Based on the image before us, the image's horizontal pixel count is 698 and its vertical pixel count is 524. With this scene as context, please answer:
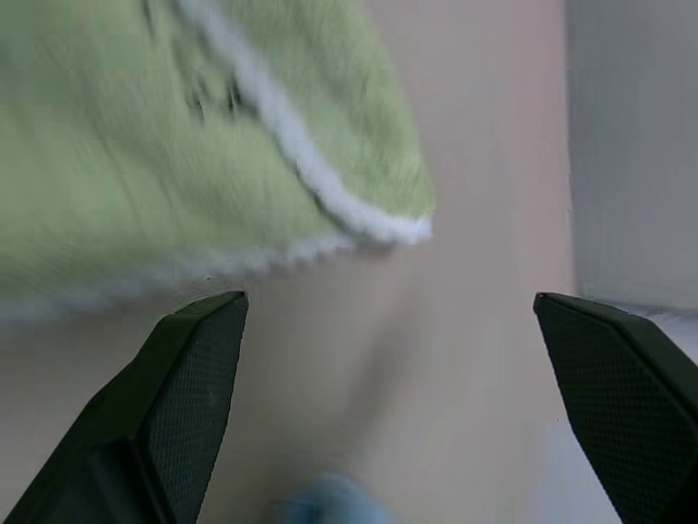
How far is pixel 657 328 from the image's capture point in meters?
0.075

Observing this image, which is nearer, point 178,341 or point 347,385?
point 178,341

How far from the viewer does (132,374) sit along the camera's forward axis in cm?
6.4

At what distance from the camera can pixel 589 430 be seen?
8.1cm

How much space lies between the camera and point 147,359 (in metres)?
0.067

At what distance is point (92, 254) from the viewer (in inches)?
3.34

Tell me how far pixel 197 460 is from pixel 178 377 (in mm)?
18

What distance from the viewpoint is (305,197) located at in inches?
5.13

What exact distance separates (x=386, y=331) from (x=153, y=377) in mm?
130

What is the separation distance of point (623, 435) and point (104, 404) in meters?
0.081

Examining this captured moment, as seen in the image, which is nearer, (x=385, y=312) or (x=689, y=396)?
(x=689, y=396)

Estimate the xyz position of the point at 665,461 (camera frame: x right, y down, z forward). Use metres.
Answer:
(0.048, 0.029, 0.063)

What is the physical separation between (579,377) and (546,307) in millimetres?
19

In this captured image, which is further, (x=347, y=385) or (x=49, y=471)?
(x=347, y=385)

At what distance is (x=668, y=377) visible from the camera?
0.062 meters

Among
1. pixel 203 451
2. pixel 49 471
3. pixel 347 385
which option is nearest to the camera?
pixel 49 471

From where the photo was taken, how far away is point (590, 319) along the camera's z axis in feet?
0.262

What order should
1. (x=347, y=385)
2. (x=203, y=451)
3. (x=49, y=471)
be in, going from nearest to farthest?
(x=49, y=471) < (x=203, y=451) < (x=347, y=385)

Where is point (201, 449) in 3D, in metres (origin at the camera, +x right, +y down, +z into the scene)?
(-0.025, 0.033, 0.075)

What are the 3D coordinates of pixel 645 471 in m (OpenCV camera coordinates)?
(0.047, 0.033, 0.066)

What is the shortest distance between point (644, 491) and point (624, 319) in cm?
2.8

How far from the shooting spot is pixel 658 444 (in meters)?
0.064
